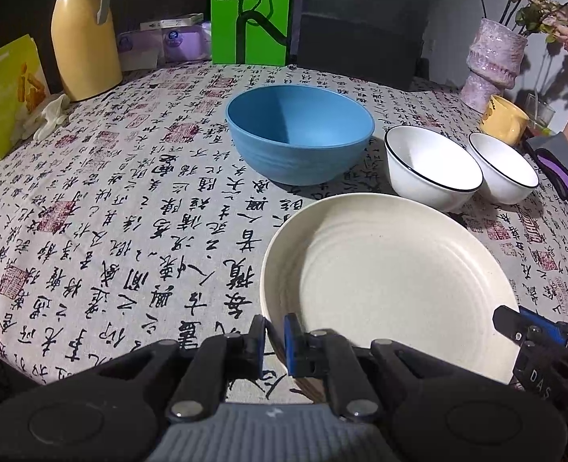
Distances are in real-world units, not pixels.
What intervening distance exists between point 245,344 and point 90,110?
22.68 inches

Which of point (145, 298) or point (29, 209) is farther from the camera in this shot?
point (29, 209)

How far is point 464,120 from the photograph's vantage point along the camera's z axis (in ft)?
1.712

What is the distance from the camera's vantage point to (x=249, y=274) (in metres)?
0.240

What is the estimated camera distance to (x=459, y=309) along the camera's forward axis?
0.635ft

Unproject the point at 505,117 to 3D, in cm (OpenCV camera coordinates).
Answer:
(43.4, -22.9, 43.8)

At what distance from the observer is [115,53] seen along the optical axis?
49.6cm

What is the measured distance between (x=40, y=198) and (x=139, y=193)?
154 mm

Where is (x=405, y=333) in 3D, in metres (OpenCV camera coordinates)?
(0.083, 0.068, 0.183)

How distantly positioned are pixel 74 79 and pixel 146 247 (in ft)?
1.663

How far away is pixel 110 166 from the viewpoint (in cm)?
33.1

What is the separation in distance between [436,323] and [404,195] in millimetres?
140

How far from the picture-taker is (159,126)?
39.5 cm

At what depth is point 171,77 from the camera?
1.808ft

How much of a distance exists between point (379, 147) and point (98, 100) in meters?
0.543

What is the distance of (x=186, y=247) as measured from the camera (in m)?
0.251

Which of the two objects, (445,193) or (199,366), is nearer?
(199,366)

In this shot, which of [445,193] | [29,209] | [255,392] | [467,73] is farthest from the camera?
[467,73]

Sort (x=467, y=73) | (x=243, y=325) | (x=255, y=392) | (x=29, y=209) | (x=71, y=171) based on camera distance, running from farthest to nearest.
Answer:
(x=467, y=73) > (x=71, y=171) > (x=29, y=209) > (x=243, y=325) > (x=255, y=392)

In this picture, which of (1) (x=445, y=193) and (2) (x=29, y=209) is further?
(2) (x=29, y=209)

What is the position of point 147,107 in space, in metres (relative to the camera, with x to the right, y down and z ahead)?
(-0.232, -0.215, 0.445)

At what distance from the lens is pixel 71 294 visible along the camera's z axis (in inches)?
8.23

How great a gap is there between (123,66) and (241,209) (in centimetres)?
60.0
